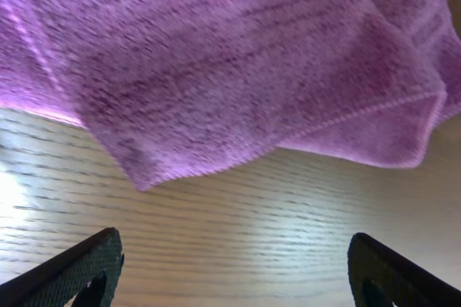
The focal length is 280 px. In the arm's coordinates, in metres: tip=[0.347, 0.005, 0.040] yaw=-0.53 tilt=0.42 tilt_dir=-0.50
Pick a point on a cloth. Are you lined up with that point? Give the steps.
Cloth: at (202, 82)
Going straight down, the gripper lands at: (190, 182)
Error right in the image ≈ 0.007 m
Error up in the image ≈ 0.050 m
Image right, in the arm's axes = (cos(yaw), sin(yaw)) = (cos(-0.53), sin(-0.53)) = (0.863, -0.506)
Image up, in the arm's axes = (-sin(yaw), cos(yaw)) = (0.506, 0.863)
Move = error right * image right + error up * image up = 0.007 * (0.863, -0.506) + 0.050 * (0.506, 0.863) = (0.031, 0.040) m
Goal = tip + move = (0.347, 0.005) + (0.031, 0.040) = (0.378, 0.045) m
Distance to move = sqrt(0.031^2 + 0.040^2) = 0.051 m
Lined up (within 0.02 m)? 0.051 >= 0.02, so no
